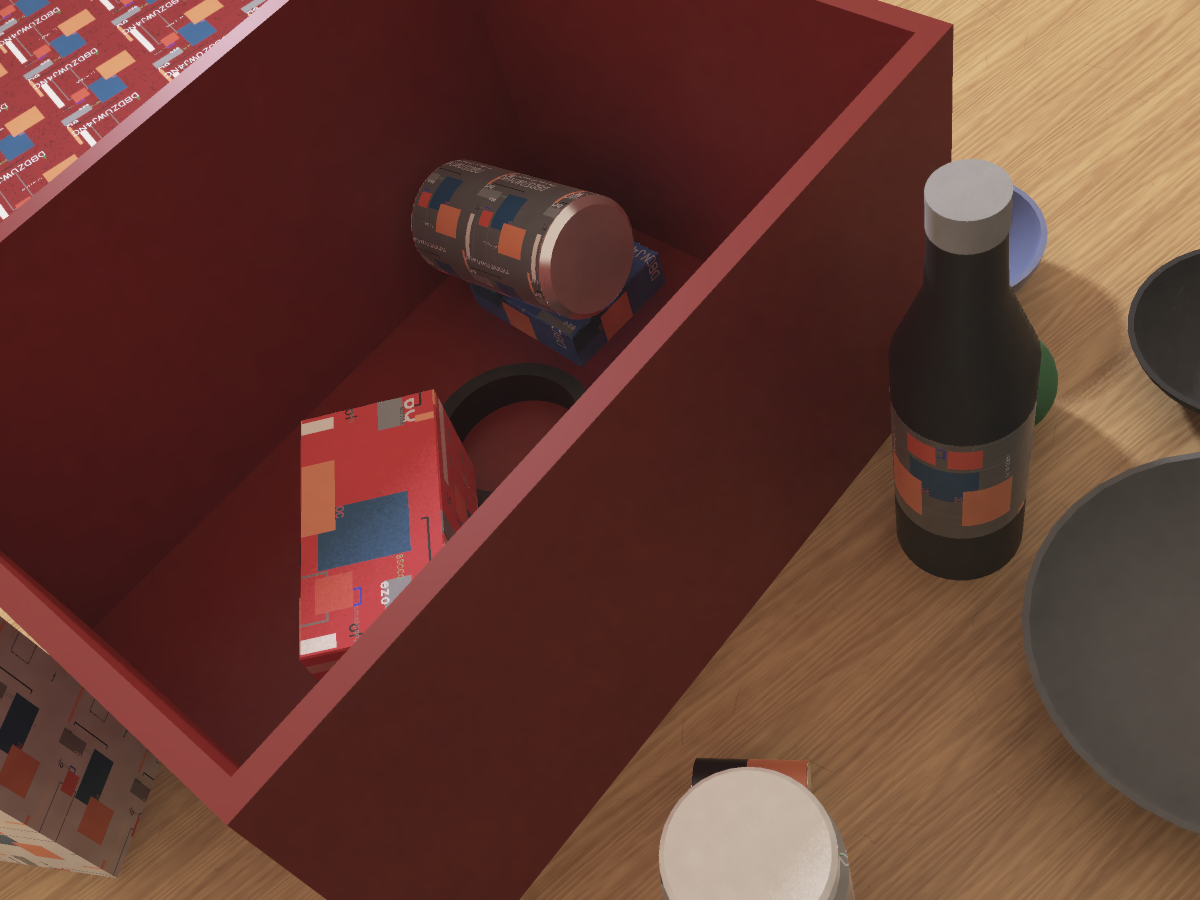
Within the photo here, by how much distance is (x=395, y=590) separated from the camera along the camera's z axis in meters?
0.57

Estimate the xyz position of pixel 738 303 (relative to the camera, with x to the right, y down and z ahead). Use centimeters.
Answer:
(5.2, -5.5, 49.0)

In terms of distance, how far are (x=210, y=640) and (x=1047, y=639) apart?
42.0 cm

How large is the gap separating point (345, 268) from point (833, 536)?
0.31m

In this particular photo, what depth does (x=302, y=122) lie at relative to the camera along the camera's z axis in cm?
66.7

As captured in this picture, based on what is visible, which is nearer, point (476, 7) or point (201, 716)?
point (201, 716)

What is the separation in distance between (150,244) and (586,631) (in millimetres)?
294

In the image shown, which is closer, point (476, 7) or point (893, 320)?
point (893, 320)

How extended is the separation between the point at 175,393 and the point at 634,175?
281 mm

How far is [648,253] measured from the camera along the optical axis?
2.451ft

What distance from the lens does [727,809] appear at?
0.44m

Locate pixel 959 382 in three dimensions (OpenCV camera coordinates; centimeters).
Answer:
(13.9, -2.6, 50.8)

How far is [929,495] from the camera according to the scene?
57.4cm

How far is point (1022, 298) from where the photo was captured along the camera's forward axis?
2.336 ft

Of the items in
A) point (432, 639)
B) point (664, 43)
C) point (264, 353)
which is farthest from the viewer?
point (264, 353)

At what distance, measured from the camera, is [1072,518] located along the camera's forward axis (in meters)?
0.58

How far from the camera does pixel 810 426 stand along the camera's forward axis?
1.952 ft

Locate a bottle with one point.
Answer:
[963,384]
